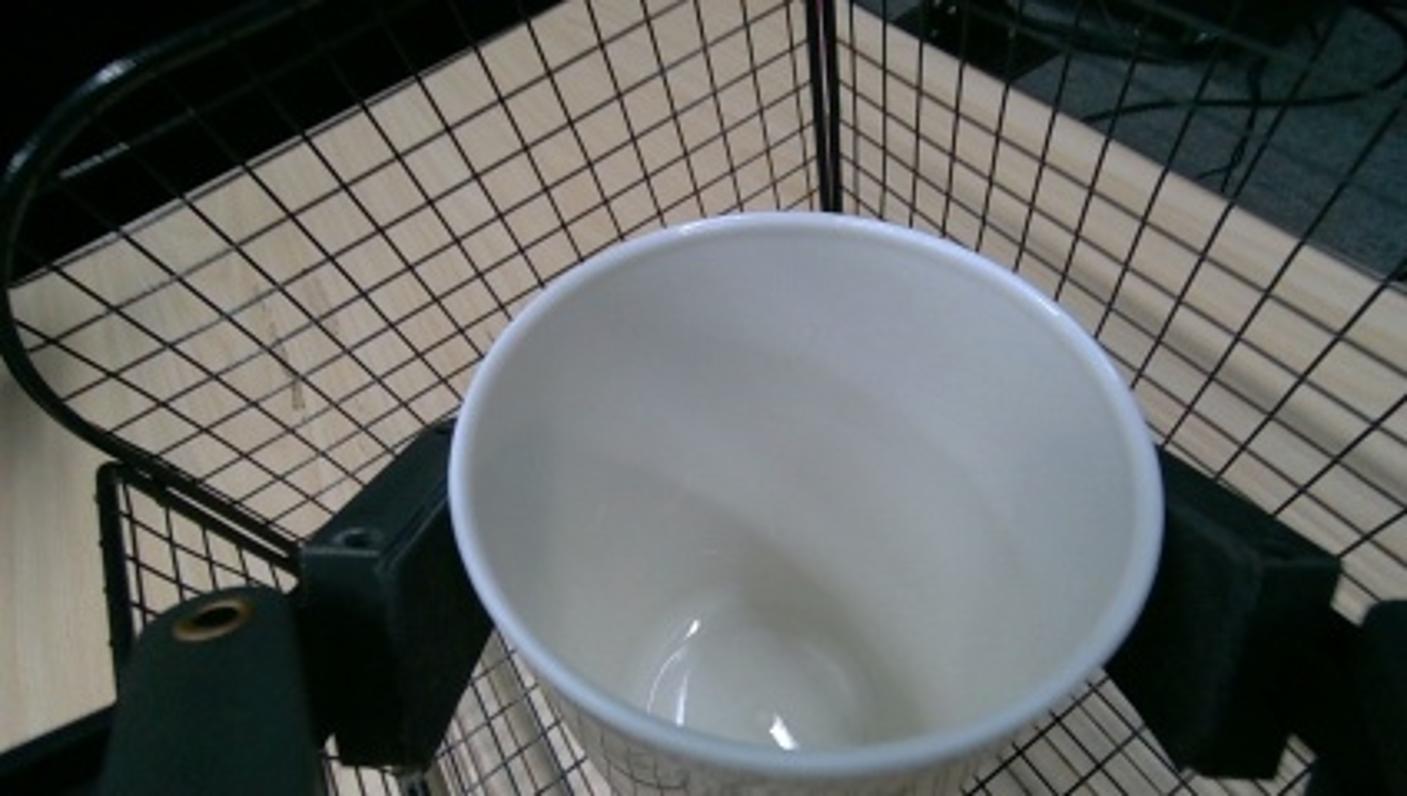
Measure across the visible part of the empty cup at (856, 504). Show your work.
Real size ≈ 6.4 cm
Edges: (452, 504), (1159, 504)
Size in the image = 1159 − 452 = 707 px
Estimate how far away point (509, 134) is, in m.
0.381
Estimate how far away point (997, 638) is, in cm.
8.8
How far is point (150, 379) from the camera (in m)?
0.325
